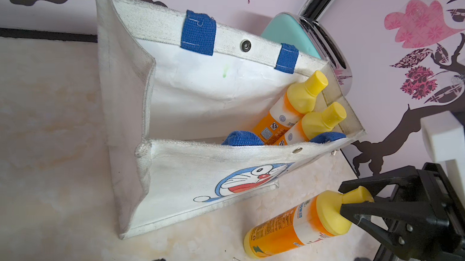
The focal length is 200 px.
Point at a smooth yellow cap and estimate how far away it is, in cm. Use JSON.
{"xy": [316, 82], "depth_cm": 30.3}
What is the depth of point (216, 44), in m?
0.238
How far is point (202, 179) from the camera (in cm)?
22.1
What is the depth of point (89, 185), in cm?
29.2
